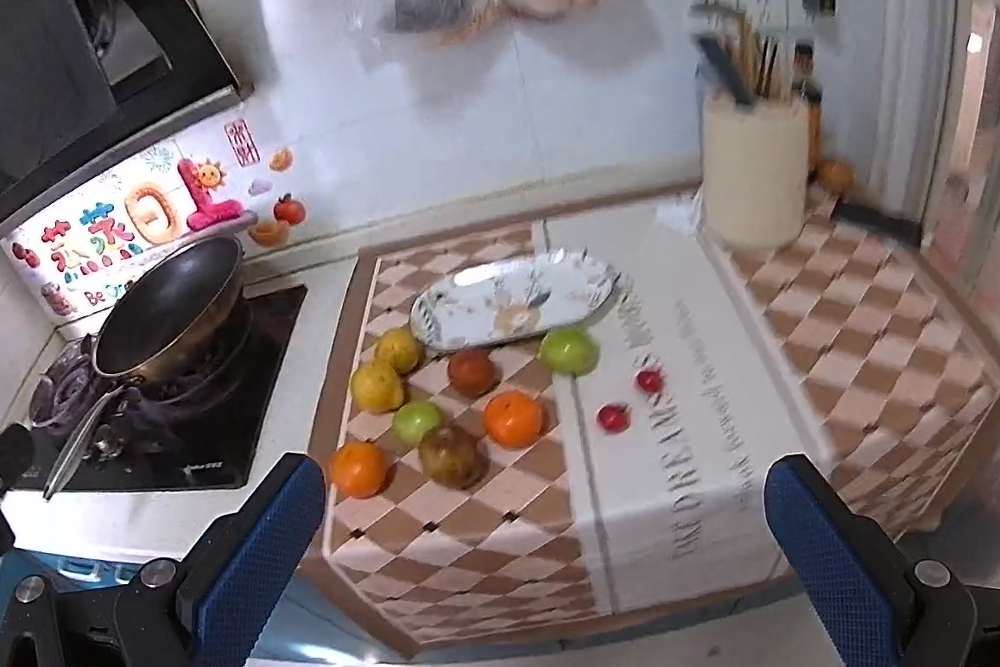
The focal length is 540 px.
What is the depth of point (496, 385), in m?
0.640
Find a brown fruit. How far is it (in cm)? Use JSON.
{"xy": [450, 455], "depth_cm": 51.7}
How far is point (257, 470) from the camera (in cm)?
59.7
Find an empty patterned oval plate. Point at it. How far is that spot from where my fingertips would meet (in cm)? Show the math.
Where the fingertips would meet: at (548, 451), depth ≈ 12.9 cm
Empty patterned oval plate: at (461, 324), depth ≈ 72.2 cm
Ahead = object depth − fingertip depth = 72.2 − 12.9 = 59.3 cm
Right of the fingertips ≈ -11.3 cm
Down from the fingertips ≈ -0.9 cm
Straight-line distance = √(ahead² + right² + down²) = √(59.3² + (-11.3)² + (-0.9)²) = 60.4 cm
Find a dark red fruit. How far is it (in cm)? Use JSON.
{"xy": [471, 371], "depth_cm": 60.9}
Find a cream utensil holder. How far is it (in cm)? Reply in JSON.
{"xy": [755, 177], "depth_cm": 65.7}
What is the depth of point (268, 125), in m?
0.752
